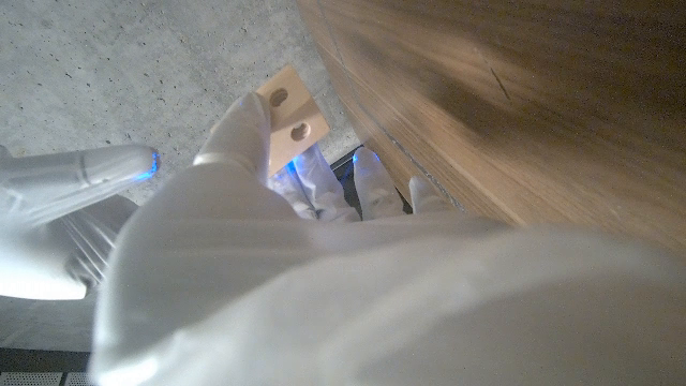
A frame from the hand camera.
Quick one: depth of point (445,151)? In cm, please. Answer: 26.7 cm
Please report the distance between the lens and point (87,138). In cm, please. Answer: 59.4 cm
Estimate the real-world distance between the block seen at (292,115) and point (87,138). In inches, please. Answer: 29.3 in
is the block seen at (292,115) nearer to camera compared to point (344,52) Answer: yes
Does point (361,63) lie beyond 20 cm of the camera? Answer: yes
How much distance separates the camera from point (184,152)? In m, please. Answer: 0.690 m
